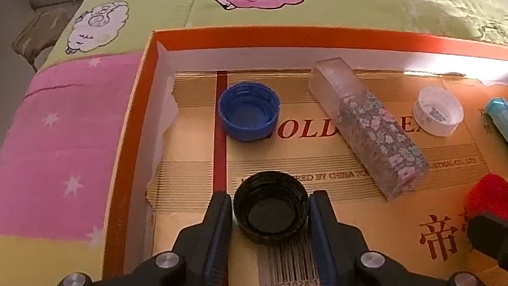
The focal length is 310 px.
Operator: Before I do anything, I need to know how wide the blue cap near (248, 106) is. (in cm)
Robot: 3.0 cm
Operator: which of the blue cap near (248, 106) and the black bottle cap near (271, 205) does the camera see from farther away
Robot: the blue cap
